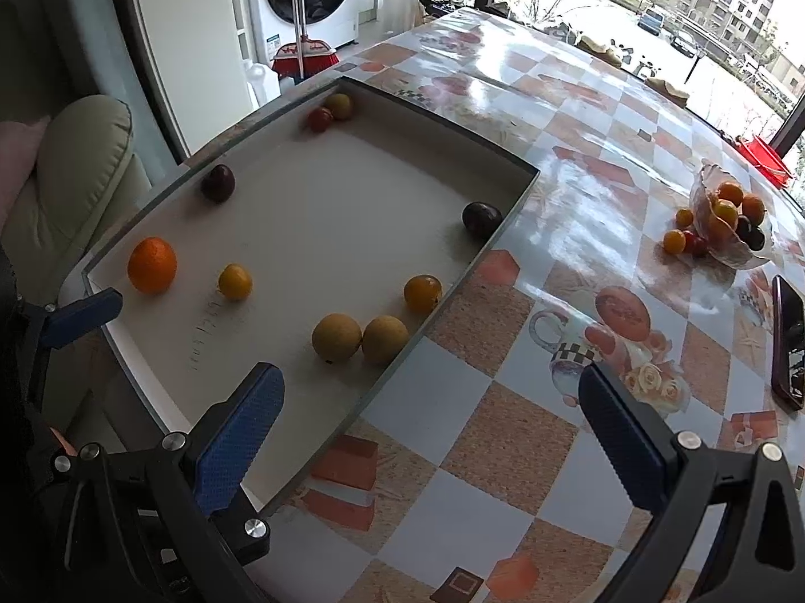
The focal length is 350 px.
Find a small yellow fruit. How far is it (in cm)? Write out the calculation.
Position in the image: (335, 335)
Opposite edges: (320, 321), (352, 354)
Size in pixels = √((352 − 320)² + (354 − 321)²) = 46 px
Physical size ≈ 2.5 cm
Distance = focal length × physical size / size in pixels = 350 × 2.5 / 46 = 19.0 cm
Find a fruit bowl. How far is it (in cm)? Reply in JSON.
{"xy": [723, 243], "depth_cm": 25.9}
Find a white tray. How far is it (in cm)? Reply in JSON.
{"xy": [335, 217], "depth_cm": 24.8}
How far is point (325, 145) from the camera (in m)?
0.287
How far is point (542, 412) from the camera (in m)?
0.193
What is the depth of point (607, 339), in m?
0.223
